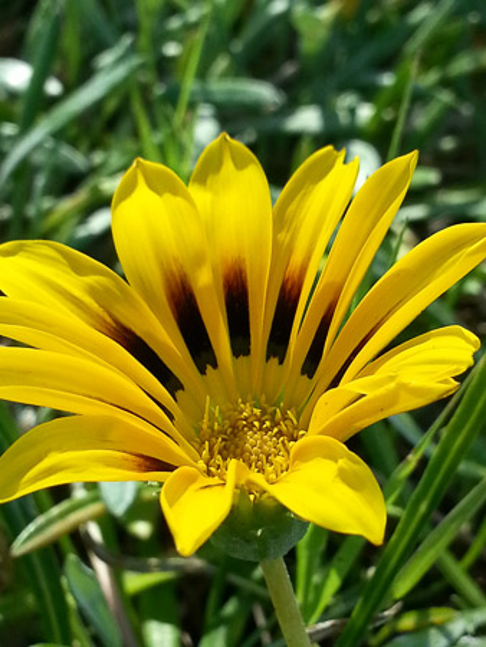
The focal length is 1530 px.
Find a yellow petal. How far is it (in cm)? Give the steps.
Pixel: (236, 237)
Opposite edges: (225, 134), (256, 378)
Size in pixels = √((256 - 225)² + (378 - 134)²) = 246 px
Actual size ≈ 3.6 cm
Distance = focal length × actual size / size in pixels = 1530 × 3.6 / 246 = 22.4 cm
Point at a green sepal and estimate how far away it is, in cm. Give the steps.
Pixel: (258, 529)
Opposite edges: (213, 534), (308, 525)
Size in pixels = √((308 - 213)² + (534 - 525)²) = 95 px
Actual size ≈ 1.3 cm
Distance = focal length × actual size / size in pixels = 1530 × 1.3 / 95 = 20.9 cm
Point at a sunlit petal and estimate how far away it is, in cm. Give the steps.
Pixel: (332, 489)
Opposite edges: (292, 459), (384, 528)
Size in pixels = √((384 - 292)² + (528 - 459)²) = 115 px
Actual size ≈ 1.4 cm
Distance = focal length × actual size / size in pixels = 1530 × 1.4 / 115 = 18.6 cm
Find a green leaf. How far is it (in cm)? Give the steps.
Pixel: (58, 522)
Opposite edges: (10, 549), (98, 499)
Size in pixels = √((98 - 10)² + (549 - 499)²) = 101 px
Actual size ≈ 1.7 cm
Distance = focal length × actual size / size in pixels = 1530 × 1.7 / 101 = 25.8 cm
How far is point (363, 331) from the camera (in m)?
0.21
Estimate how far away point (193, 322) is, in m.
0.23
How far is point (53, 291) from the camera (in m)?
0.22
